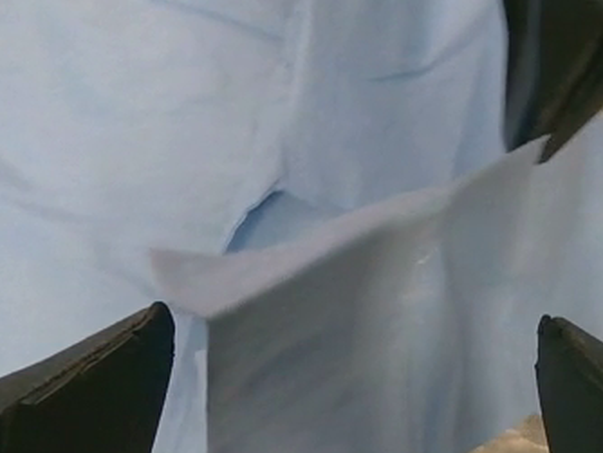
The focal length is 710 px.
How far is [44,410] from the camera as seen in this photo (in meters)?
0.099

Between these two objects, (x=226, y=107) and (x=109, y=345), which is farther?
(x=226, y=107)

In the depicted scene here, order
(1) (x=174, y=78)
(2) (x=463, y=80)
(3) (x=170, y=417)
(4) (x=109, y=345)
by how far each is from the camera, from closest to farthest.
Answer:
(4) (x=109, y=345) < (3) (x=170, y=417) < (2) (x=463, y=80) < (1) (x=174, y=78)

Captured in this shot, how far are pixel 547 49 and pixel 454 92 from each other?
12.21 inches

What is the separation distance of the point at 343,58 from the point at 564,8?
33.5 cm

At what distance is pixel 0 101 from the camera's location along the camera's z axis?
1.656 feet

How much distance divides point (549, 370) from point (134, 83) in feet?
1.325

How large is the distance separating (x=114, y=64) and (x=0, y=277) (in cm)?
15.8

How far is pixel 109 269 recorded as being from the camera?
44.2 cm

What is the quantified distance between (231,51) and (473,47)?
6.23 inches

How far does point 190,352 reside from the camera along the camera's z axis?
1.359ft

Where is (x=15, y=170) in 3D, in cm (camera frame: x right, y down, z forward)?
(-18.5, -3.6, 48.4)

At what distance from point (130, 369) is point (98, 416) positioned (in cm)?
1.5

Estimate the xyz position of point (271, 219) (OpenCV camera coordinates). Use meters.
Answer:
(-0.017, -0.004, 0.428)

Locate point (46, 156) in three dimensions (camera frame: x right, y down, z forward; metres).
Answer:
(-0.166, -0.046, 0.483)

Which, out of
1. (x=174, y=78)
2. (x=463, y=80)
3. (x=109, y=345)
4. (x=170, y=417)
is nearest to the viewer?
(x=109, y=345)

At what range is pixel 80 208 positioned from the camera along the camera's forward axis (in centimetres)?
46.4

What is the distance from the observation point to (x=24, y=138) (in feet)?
1.613

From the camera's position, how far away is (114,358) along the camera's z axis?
0.122m

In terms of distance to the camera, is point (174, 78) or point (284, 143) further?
point (174, 78)

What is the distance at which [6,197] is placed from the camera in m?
0.479

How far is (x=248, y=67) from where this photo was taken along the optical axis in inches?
18.54

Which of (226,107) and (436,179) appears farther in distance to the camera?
(226,107)
